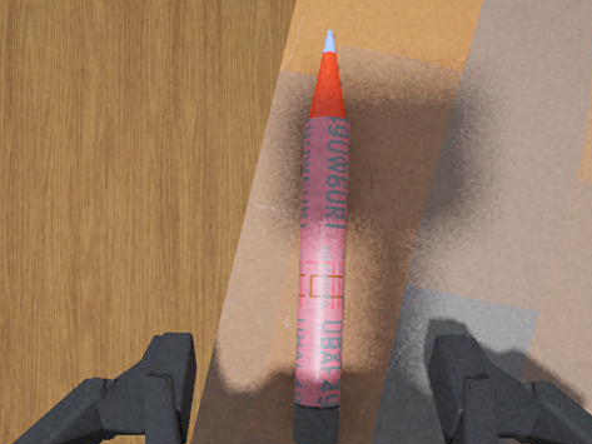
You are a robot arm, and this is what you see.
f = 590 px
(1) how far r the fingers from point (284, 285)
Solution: about 3.2 centimeters
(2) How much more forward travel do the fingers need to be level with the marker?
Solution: about 2.4 centimeters
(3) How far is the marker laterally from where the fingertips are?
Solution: 0.3 centimeters right
